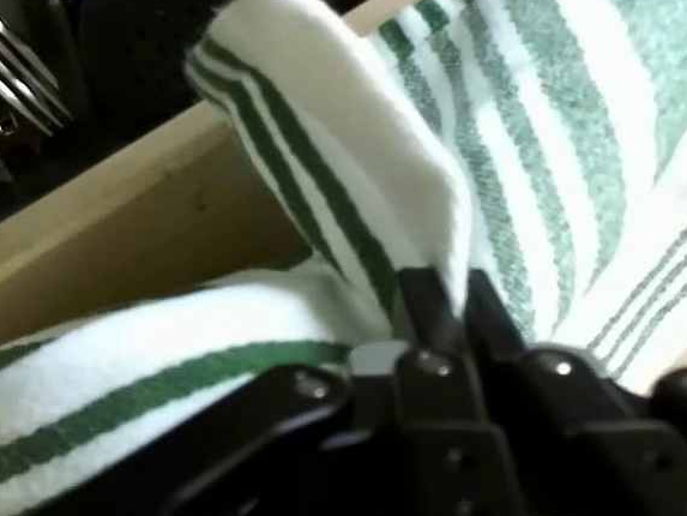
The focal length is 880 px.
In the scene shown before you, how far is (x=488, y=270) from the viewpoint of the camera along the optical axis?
180mm

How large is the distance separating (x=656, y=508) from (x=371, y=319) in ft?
0.287

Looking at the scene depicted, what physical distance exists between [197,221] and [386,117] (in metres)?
0.105

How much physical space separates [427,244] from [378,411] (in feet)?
0.152

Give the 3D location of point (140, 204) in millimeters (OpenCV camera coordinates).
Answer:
(-57, -15, 244)

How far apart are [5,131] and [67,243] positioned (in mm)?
135

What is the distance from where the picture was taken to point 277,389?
12.0cm

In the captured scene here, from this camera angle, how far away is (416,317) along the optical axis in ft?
0.490

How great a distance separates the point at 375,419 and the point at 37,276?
0.486 feet

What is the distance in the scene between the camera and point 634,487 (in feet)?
0.320

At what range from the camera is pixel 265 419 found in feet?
0.374

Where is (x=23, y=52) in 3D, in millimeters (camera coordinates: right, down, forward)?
(-126, -81, 336)

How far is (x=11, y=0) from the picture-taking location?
1.066ft

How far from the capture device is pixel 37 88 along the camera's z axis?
34.2 cm

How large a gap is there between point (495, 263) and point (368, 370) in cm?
4.5

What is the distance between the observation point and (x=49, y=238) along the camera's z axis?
0.238 meters

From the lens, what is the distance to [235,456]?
10.6 centimetres

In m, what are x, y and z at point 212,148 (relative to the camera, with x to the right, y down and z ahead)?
(-0.037, -0.031, 0.244)
